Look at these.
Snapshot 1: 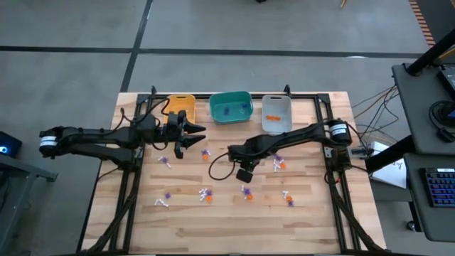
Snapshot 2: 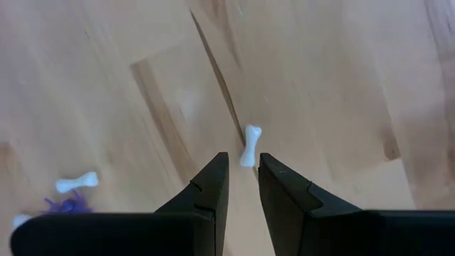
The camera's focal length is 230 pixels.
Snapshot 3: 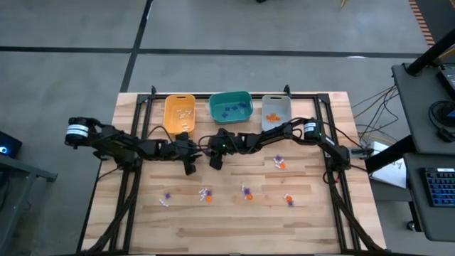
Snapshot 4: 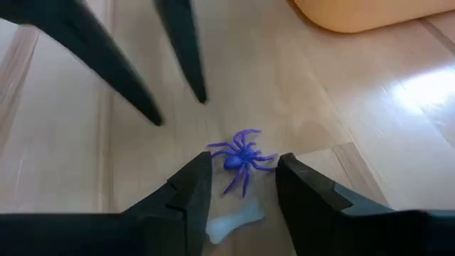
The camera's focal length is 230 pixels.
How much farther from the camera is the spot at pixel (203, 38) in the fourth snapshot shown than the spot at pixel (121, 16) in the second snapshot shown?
2.2 cm

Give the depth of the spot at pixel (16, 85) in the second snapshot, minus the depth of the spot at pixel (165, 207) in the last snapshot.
7.3 cm

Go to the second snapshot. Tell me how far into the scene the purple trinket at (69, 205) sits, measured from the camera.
14.2 cm

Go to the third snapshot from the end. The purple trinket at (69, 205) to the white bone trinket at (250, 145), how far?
11.8 cm

